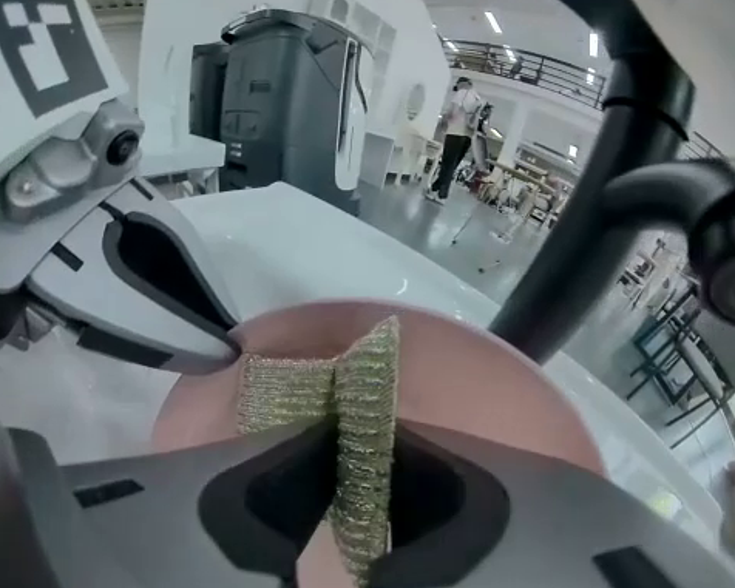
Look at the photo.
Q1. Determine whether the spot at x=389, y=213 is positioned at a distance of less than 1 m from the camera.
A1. No

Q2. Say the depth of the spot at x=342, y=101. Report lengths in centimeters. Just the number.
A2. 88.0

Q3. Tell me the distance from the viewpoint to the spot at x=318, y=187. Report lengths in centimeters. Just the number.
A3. 106.5

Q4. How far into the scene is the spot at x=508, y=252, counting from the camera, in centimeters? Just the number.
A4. 199.7

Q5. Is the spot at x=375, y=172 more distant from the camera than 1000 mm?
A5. Yes

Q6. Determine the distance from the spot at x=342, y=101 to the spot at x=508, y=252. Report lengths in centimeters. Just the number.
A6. 189.0

